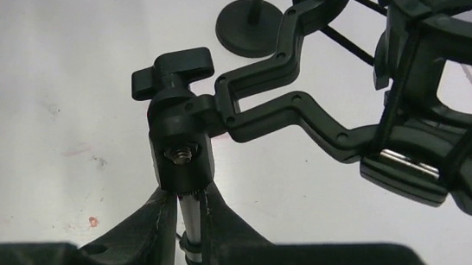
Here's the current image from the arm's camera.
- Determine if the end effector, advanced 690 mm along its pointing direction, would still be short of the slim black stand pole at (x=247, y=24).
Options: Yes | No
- No
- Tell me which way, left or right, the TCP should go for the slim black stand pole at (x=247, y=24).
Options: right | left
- right
